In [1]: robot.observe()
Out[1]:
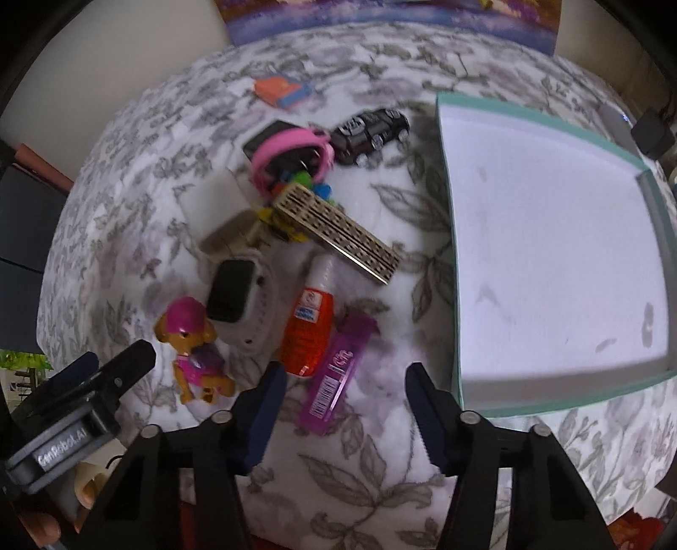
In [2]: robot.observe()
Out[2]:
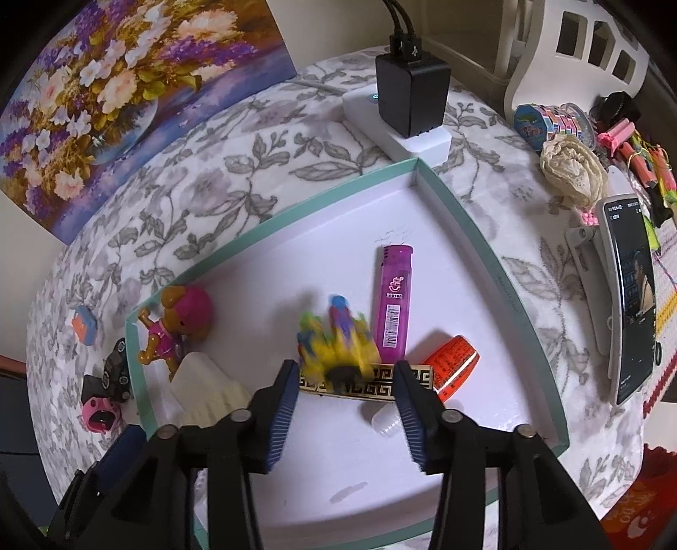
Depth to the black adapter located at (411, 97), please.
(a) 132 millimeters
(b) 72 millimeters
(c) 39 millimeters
a
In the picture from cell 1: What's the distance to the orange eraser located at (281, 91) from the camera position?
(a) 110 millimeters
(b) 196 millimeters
b
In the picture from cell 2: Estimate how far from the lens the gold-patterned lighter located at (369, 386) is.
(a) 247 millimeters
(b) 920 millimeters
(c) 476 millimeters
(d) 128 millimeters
d
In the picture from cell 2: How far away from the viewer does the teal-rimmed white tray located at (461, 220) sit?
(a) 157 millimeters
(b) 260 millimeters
a
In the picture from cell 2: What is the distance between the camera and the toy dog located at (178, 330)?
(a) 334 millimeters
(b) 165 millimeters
b
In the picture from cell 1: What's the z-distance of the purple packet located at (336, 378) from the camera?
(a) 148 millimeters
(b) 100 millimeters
a
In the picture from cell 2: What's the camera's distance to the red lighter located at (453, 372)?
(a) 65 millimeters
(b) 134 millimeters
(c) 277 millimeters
b
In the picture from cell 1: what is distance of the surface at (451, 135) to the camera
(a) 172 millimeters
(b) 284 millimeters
a
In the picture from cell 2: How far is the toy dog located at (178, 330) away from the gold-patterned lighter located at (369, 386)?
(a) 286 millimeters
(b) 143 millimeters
b
